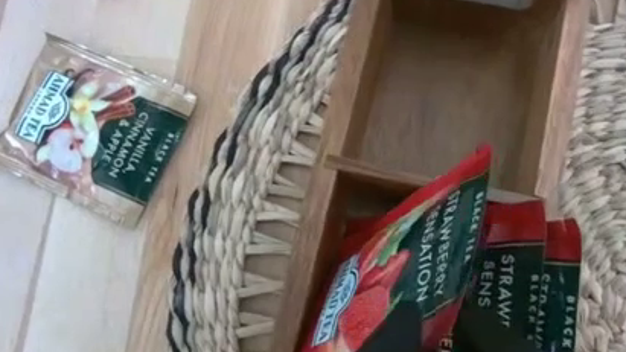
If this photo were rotated 90 degrees counterclockwise, would the pale apple tea sachet near (90, 139) end up below or above the red tea sachet near (408, 253)?
Options: below | above
below
A hand reaching in from which edge of the photo is less likely to knock the red tea sachet near (408, 253), right or left?
Options: left | right
left
